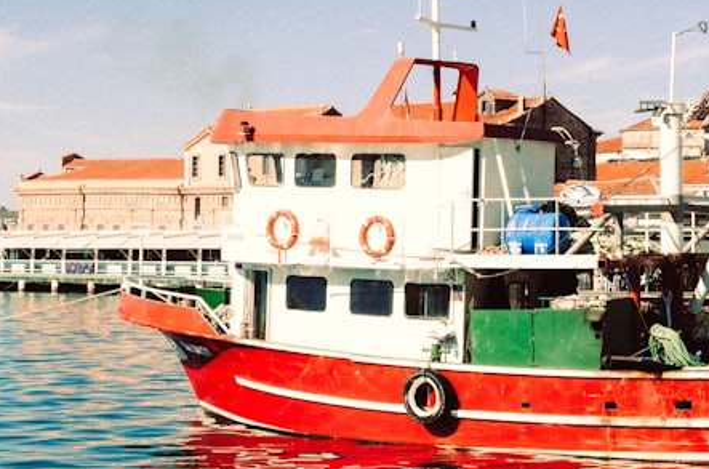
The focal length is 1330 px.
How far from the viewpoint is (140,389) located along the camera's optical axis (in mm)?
34468

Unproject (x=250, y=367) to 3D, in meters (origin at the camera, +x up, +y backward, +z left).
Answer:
(-2.47, -24.88, 1.94)

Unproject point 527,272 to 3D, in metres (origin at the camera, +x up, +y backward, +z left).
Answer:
(-0.66, -23.21, -3.00)

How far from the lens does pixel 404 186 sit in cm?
2338

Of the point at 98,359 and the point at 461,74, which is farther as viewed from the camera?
the point at 98,359

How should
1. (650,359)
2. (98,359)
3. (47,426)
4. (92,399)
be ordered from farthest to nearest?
(98,359), (92,399), (47,426), (650,359)

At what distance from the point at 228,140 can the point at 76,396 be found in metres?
11.3

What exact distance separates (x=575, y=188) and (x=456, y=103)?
2.91 m

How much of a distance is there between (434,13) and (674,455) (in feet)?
29.7

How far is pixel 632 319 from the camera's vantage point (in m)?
21.5

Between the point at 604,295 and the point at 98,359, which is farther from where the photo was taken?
the point at 98,359

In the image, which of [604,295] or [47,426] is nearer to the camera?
[604,295]

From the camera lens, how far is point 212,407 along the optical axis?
26.6 m

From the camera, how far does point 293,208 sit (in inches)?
952

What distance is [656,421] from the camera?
69.5 ft

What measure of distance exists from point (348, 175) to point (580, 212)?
14.1 feet

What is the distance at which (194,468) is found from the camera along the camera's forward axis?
73.5ft

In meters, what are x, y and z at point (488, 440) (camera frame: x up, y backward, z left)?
(-3.39, -22.02, -2.21)

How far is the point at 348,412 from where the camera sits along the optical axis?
23518 mm

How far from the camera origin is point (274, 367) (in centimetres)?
2442

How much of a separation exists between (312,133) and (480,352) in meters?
4.95

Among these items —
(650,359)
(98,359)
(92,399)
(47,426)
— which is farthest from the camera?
(98,359)

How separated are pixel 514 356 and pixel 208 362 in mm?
6858
